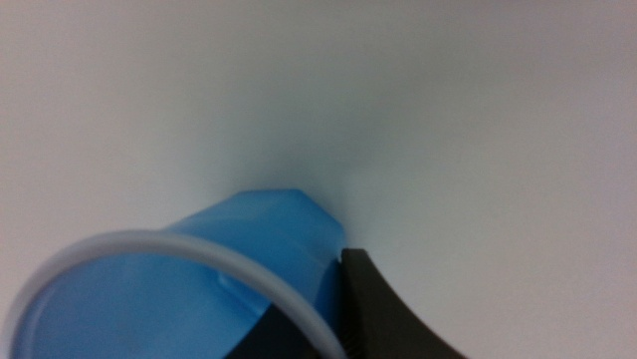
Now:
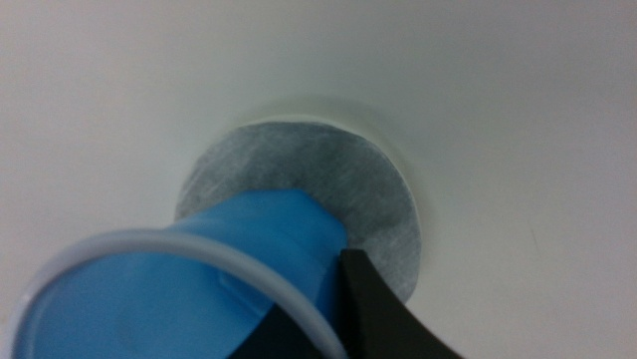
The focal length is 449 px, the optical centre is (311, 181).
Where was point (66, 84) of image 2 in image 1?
out of view
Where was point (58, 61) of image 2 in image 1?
out of view
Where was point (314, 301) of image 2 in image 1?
on the gripper
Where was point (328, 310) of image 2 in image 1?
on the gripper
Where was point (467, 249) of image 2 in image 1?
out of view
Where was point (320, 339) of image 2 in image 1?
on the gripper
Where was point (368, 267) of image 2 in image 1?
on the gripper
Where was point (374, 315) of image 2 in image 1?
on the gripper
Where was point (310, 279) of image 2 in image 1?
on the gripper
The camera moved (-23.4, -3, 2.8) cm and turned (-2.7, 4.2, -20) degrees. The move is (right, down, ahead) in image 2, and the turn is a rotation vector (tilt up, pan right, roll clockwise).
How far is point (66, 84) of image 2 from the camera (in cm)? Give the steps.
In image 1: out of view, so can't triangulate
Depth ≈ 14.6 cm
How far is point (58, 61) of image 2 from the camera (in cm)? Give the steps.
In image 1: out of view, so can't triangulate
Depth ≈ 14.5 cm
